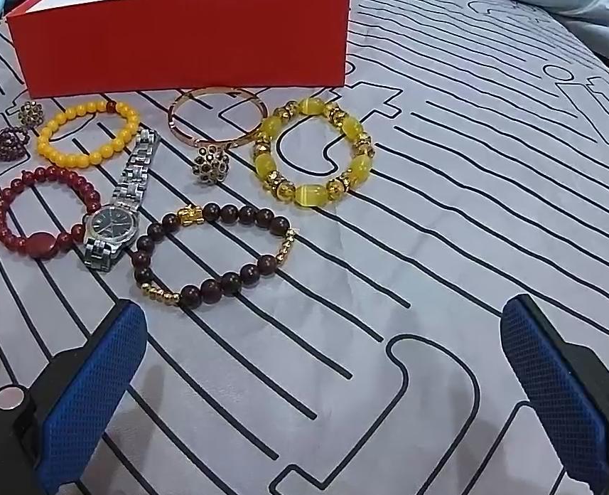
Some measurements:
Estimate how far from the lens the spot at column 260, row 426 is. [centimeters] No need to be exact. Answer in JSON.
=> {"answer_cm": 14}
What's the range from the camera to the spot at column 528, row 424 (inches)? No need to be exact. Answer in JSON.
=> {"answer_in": 5}
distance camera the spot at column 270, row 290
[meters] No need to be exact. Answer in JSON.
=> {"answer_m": 0.17}
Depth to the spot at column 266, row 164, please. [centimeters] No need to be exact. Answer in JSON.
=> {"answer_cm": 21}
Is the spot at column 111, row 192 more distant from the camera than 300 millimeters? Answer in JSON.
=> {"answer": false}
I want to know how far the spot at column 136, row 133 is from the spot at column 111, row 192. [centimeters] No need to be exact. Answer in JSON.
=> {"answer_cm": 5}
